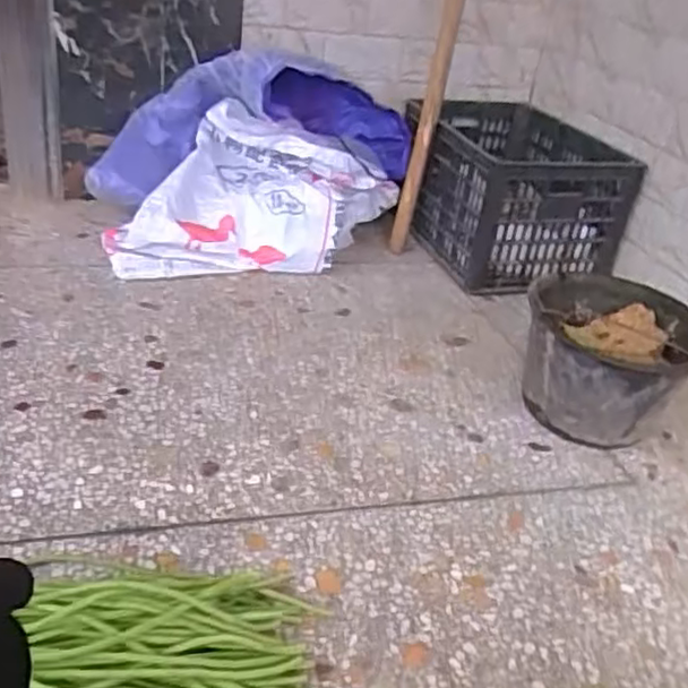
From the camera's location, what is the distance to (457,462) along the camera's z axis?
1080 mm

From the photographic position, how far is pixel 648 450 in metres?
1.156

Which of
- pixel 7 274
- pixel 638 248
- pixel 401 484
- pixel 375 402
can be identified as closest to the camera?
pixel 401 484

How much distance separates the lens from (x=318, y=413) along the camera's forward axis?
1.131m

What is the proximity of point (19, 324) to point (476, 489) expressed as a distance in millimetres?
761

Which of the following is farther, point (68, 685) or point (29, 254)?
point (29, 254)

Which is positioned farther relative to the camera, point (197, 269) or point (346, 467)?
point (197, 269)

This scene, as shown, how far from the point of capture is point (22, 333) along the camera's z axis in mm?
1176

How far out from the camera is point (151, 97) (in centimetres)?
150.2

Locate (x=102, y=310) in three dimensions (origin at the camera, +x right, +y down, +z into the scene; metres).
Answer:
(-0.417, -0.057, 1.270)

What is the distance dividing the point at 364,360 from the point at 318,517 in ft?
1.253

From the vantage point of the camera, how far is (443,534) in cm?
95.2

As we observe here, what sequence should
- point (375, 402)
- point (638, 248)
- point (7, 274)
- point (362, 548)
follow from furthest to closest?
1. point (638, 248)
2. point (7, 274)
3. point (375, 402)
4. point (362, 548)

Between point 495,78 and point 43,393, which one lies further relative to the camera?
point 495,78

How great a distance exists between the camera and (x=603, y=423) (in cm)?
109.9

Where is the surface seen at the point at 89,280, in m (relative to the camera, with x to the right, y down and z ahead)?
(-0.464, -0.116, 1.339)

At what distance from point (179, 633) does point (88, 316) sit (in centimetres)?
68.3

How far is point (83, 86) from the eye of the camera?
151.2cm

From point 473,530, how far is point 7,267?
0.935 metres

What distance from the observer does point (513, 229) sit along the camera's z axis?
57.95 inches

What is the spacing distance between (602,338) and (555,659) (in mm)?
540

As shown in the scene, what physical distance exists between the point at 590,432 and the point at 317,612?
512 mm

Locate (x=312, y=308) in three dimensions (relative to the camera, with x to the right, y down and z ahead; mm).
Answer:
(-58, -66, 1383)
